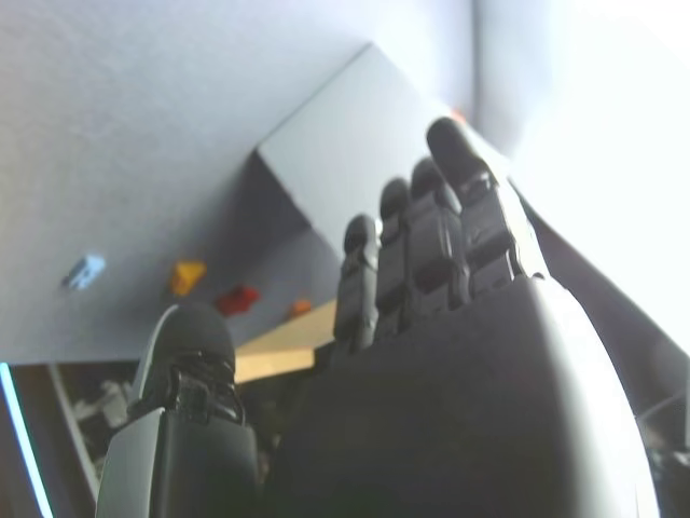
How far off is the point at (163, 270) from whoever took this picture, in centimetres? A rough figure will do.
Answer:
39cm
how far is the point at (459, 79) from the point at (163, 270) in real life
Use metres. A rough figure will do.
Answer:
0.41m
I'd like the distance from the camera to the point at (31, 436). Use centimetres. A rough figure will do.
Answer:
53cm
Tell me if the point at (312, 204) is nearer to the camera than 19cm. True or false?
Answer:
False
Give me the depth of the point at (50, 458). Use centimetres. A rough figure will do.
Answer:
53cm
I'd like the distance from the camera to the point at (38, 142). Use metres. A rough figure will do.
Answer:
0.22m
